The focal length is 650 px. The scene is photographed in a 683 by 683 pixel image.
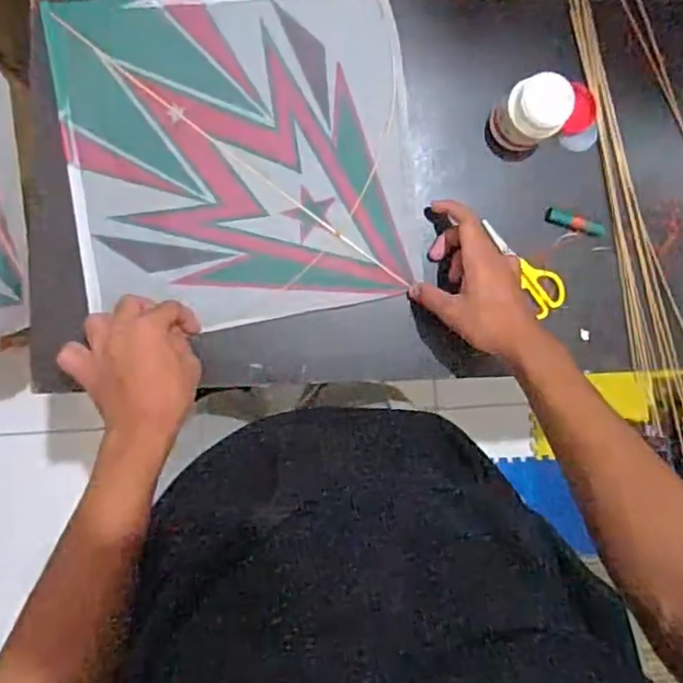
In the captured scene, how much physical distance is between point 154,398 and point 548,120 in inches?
16.82

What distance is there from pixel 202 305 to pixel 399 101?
0.282 metres

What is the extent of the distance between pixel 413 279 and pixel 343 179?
0.403 feet

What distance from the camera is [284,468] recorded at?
0.510 m

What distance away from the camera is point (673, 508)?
431 mm

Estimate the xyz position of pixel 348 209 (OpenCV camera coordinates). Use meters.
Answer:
(0.006, -0.133, 0.640)

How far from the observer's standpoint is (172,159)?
2.047 feet

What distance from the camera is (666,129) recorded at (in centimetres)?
67.0

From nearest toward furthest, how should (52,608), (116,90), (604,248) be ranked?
1. (52,608)
2. (116,90)
3. (604,248)

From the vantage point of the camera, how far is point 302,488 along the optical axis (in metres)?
0.499

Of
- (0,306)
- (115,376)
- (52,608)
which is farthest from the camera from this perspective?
(0,306)

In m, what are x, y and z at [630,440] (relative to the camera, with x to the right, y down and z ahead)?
(0.208, 0.069, 0.477)

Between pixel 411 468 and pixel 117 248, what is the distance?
0.350m

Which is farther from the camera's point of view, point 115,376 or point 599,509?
point 115,376

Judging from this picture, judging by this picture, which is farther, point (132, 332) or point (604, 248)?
point (604, 248)

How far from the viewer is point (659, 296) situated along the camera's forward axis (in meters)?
0.684

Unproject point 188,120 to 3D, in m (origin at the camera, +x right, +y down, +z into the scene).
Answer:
(-0.152, -0.220, 0.621)

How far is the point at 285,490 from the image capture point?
0.497 meters

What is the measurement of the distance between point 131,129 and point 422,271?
321 mm

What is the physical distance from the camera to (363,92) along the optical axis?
625 millimetres

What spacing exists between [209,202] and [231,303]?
0.336 feet

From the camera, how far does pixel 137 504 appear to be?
46.6cm

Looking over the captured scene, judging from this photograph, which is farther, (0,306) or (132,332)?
(0,306)
